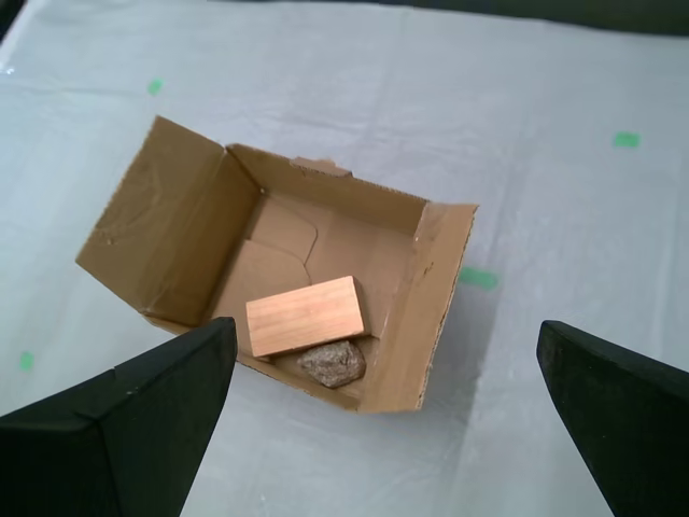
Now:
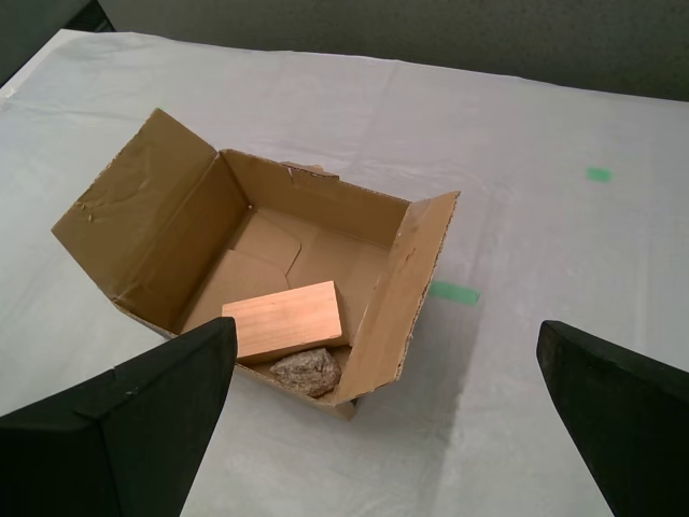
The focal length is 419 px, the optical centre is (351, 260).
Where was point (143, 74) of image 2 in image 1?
[134, 39]
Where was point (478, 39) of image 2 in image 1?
out of view
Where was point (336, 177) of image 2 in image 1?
[349, 174]
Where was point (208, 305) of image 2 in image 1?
[231, 298]
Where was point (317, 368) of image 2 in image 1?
[342, 362]
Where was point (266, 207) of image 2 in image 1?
[278, 191]
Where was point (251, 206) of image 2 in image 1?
[263, 190]
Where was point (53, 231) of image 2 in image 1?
[77, 260]
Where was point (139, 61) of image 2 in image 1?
[127, 23]
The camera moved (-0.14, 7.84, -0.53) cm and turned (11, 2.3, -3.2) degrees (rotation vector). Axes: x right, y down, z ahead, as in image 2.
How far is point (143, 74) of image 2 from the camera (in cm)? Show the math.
In image 1: (134, 39)
Lens distortion: small
With the camera's turn undone = (134, 39) rotated by (-11, -2.3, 3.2) degrees = (140, 119)
Shift in y = 119 - 74 = 45 px
Pixels from centre = 119 - 260 = -141 px
Depth = (focal length * move down - pixels from centre * move ahead) / shift = (419 * 7.84 - (-141) * (-0.53)) / 45 = (3284.96 - 74.73) / 45 = 3210.23 / 45 = 71.3 cm
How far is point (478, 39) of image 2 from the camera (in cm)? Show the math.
In image 1: out of view, so can't triangulate
Depth by eye ≈ 68.5 cm
